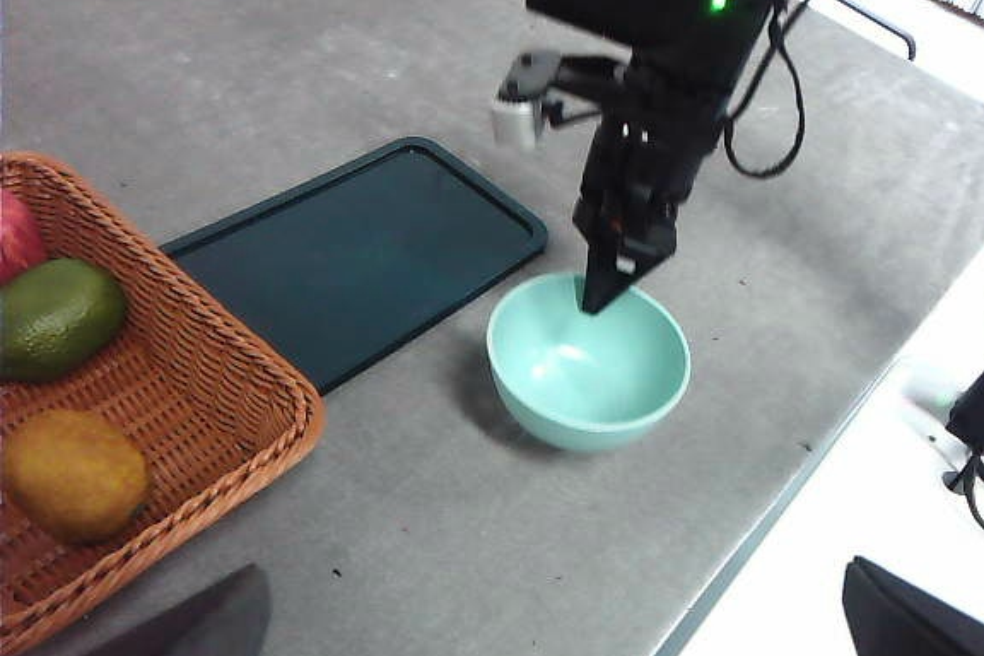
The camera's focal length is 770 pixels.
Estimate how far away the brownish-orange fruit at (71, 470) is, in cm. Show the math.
True span: about 6.9 cm
Edges: (21, 426), (131, 523)
Apparent span = sqrt((131 - 21)^2 + (523 - 426)^2) = 147 px
Distance from the camera = focal length * true span / apparent span = 770 * 6.9 / 147 = 36.1 cm
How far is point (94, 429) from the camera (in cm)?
38.3
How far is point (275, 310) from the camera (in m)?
0.519
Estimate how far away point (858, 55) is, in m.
0.920
